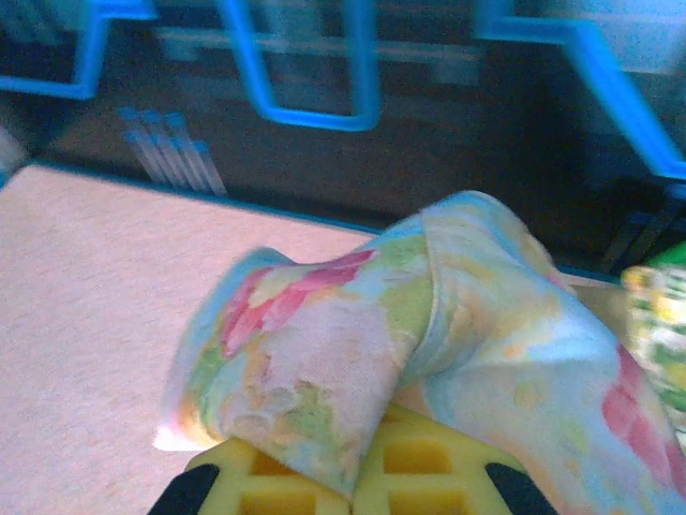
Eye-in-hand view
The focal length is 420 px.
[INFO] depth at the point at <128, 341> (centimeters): 48.9
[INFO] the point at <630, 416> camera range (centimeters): 10.1
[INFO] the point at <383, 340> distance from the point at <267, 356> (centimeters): 2.2
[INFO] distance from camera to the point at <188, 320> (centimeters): 49.4
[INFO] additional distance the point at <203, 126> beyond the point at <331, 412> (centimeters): 43.5
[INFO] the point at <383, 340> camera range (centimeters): 7.6
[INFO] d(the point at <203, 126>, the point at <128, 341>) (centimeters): 27.1
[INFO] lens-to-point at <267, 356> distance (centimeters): 8.0
